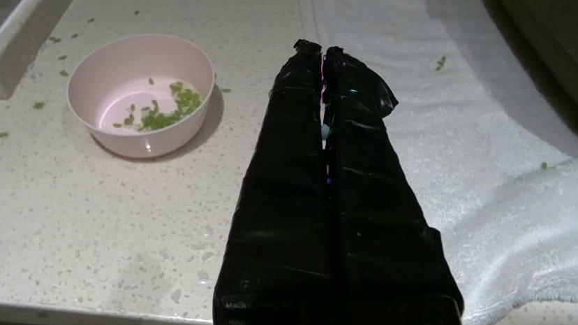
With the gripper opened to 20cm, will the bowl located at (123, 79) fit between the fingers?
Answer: Yep.
